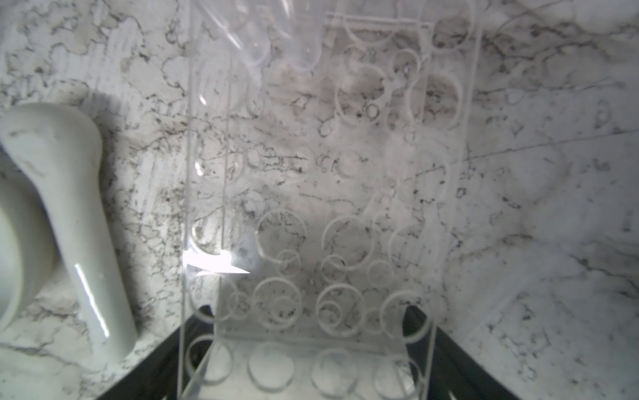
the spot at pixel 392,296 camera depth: 98 millimetres.
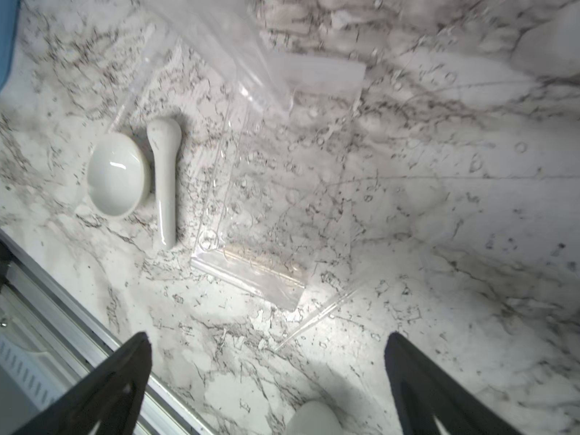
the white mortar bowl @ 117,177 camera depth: 191 millimetres.
